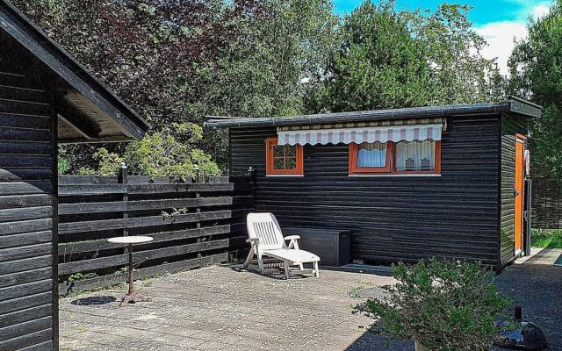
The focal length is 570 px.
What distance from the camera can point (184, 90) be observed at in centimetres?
1722

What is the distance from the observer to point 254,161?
1104 cm

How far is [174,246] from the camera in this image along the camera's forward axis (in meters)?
8.95

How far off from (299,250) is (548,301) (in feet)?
11.7

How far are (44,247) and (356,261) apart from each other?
694 cm

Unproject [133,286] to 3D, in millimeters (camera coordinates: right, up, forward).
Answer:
(-2016, -1523, 7758)

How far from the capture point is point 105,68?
14641 mm

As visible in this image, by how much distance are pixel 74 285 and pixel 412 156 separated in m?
5.65

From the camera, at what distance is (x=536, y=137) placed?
16719 millimetres

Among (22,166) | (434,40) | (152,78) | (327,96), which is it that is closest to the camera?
(22,166)

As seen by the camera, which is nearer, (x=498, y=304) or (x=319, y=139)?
(x=498, y=304)

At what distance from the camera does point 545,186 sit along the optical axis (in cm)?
1633

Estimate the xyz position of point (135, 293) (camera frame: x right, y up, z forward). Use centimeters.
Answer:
(-186, -151, 725)

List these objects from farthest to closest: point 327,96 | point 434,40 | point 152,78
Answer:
point 434,40 > point 327,96 > point 152,78

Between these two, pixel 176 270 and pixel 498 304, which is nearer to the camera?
pixel 498 304

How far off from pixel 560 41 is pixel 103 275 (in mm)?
13793

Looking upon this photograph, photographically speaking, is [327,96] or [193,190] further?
[327,96]

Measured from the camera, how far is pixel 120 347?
498cm

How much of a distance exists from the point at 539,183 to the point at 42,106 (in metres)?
15.6

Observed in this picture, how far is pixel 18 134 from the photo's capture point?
358 cm

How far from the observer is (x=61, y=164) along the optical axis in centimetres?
1396

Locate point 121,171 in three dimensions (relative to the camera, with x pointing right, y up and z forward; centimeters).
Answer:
(-226, 6, 802)

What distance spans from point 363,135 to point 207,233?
3.09 m
